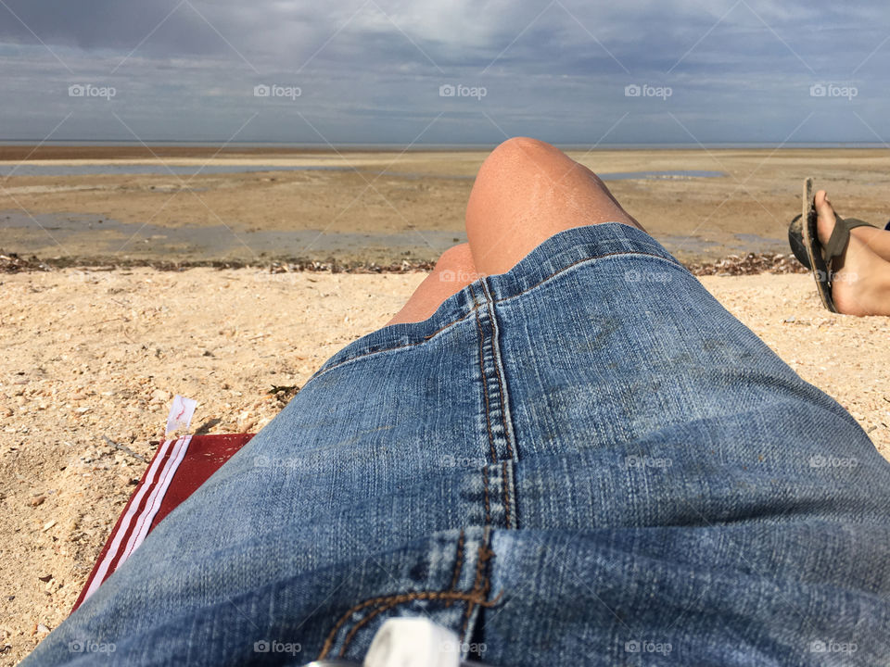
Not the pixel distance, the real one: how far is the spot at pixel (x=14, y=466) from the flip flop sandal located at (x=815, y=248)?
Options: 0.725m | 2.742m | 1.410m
1.410m
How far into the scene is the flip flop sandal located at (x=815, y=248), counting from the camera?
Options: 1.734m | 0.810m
1.734m
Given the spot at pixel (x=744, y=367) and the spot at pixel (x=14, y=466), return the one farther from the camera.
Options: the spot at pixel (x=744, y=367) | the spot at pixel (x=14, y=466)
the spot at pixel (x=14, y=466)
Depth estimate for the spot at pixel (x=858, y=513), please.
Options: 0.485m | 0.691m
0.485m
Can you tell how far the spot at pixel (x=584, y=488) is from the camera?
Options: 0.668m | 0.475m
0.475m
